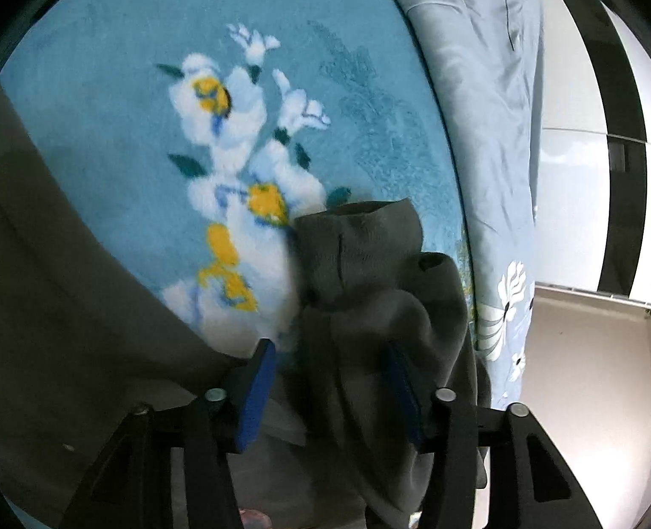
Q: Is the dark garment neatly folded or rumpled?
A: Rumpled and spread out
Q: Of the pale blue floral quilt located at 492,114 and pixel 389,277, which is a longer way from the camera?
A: I'd go with the pale blue floral quilt located at 492,114.
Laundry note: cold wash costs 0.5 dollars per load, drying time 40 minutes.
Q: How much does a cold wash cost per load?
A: 0.5 dollars
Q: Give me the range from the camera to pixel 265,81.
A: Depth: 10.3cm.
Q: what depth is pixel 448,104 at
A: Approximately 23.7cm.
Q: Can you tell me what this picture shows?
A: Two black gripper jaws with blue pads reach over a dark grey garment lying on blue floral bedding, with a glossy white and black panel and pale floor to the right.
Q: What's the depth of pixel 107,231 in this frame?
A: 6.7cm.
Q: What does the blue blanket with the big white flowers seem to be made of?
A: Soft, plush fabric
